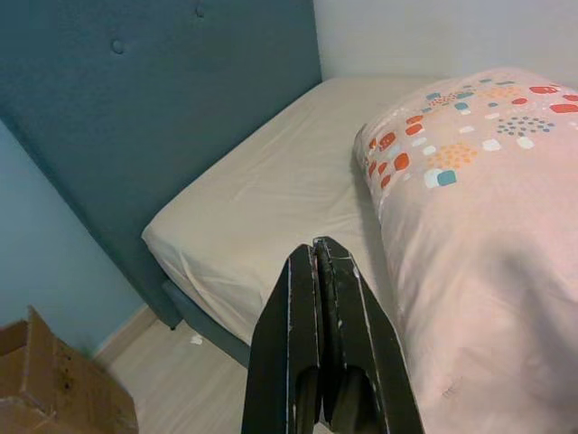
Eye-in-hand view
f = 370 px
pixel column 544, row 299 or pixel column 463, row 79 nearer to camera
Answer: pixel column 544, row 299
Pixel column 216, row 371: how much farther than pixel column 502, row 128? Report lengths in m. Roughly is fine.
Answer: 0.48
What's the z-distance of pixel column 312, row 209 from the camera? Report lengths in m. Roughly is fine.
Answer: 0.75
